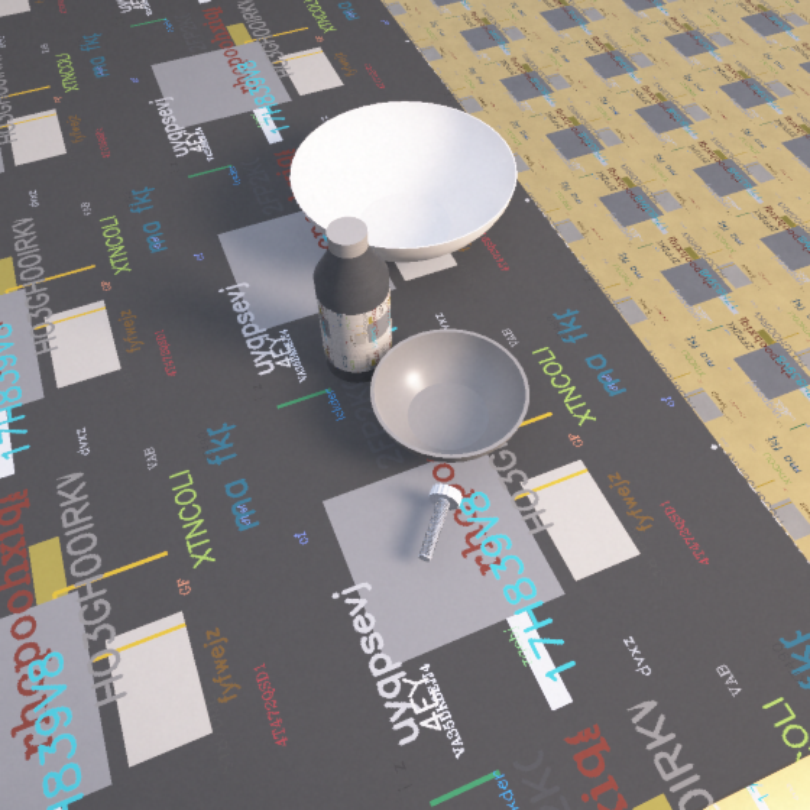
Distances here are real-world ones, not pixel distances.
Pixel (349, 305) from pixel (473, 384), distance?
13.4 centimeters.
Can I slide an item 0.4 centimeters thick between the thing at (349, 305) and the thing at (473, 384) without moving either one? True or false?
True.
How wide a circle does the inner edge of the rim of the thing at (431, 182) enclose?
20.7 centimeters.
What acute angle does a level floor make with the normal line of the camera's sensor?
55°.
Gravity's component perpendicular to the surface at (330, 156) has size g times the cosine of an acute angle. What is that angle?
53°.
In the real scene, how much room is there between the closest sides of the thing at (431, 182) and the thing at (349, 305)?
3.7 centimeters.
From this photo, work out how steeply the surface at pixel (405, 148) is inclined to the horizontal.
46°.
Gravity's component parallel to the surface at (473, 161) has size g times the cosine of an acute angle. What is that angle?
41°.
